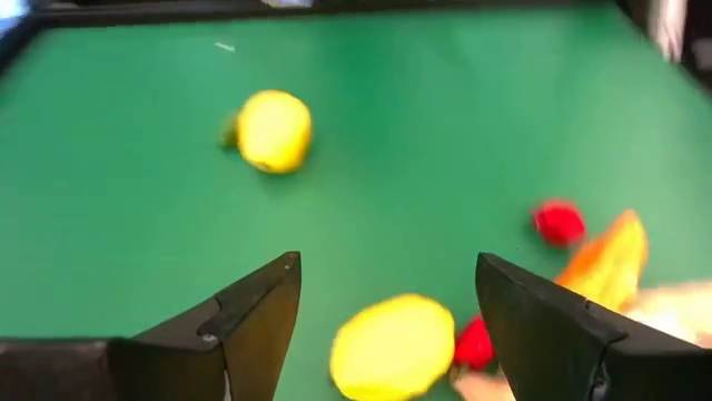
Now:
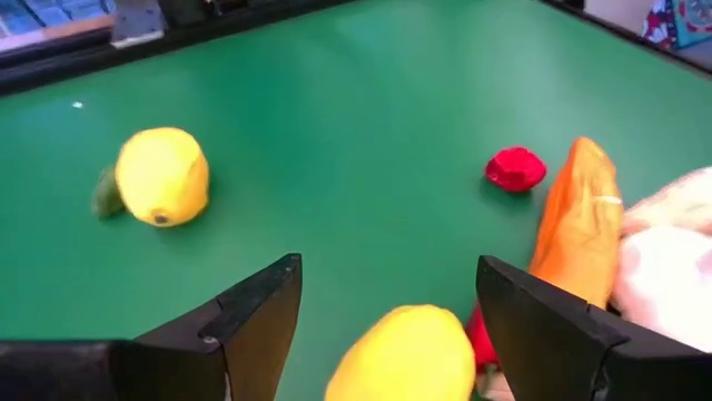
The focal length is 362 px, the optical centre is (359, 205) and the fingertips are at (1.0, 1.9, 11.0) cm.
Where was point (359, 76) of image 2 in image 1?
[460, 86]
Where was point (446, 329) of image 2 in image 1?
[436, 323]
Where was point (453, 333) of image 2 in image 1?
[442, 328]
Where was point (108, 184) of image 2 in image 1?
[231, 124]
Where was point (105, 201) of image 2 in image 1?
[226, 137]
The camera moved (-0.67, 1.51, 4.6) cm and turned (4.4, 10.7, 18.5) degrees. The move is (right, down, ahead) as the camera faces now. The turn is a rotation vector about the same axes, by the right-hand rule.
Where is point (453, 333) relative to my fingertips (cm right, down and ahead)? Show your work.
Same point in image 1: (442, 328)
Lens distortion: small
Corrected for the turn = (442, 328) rotated by (-4.4, -10.7, -18.5) degrees = (414, 332)
Parallax in x = 414 - 453 = -39 px
Pixels from centre = 414 - 359 = 55 px
Depth = (focal length * move right - pixels from centre * move ahead) / parallax = (362 * (-0.67) - 55 * 4.6) / (-39) = (-242.54 - 253) / (-39) = -495.54 / (-39) = 12.7 cm
Right of the camera = (x - centre x) * depth / focal length = (453 - 359) * 12.7 / 362 = 3.3 cm
Down from the camera = (y - centre y) * depth / focal length = (333 - 205) * 12.7 / 362 = 4.5 cm
From the fingertips = (right, down, depth) - fingertips = (3.3, 4.5, 12.7) - (1.0, 1.9, 11.0) = (2.3, 2.6, 1.7) cm
Between the fingers? no
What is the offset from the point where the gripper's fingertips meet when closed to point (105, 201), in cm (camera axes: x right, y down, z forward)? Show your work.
Same point in image 1: (226, 137)
Lens distortion: small, but the parallax is too slight for a reliable depth
Depth ~ 23.9 cm
Right of the camera ~ -17.0 cm
Down from the camera ~ -0.3 cm
From the fingertips = (right, down, depth) - fingertips = (-17.0, -0.3, 23.9) - (1.0, 1.9, 11.0) = (-18.0, -2.2, 12.9) cm
Between the fingers? no
